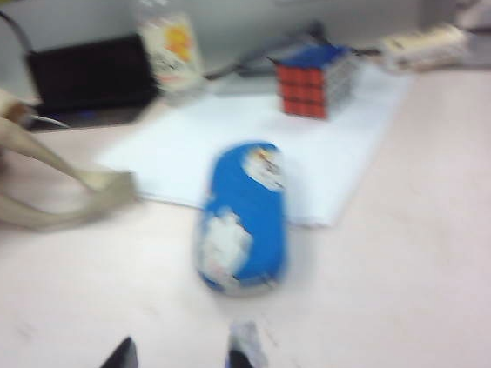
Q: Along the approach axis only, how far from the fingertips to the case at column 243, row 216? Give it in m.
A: 0.160 m along the approach axis.
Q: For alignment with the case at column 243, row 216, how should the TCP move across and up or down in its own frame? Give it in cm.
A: Go 2.3 cm right and 7.7 cm down.
